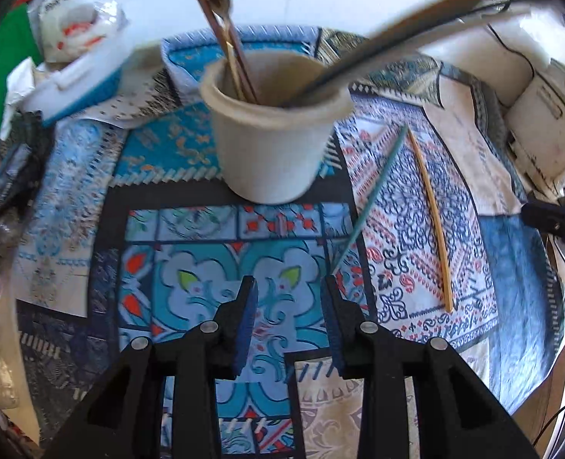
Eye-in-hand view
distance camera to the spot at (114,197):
7.1 inches
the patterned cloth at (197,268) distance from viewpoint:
6.5 inches
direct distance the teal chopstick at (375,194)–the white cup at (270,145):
5.0 inches
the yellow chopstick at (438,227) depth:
7.9 inches
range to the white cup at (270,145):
4.9 inches
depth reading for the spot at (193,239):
6.9 inches
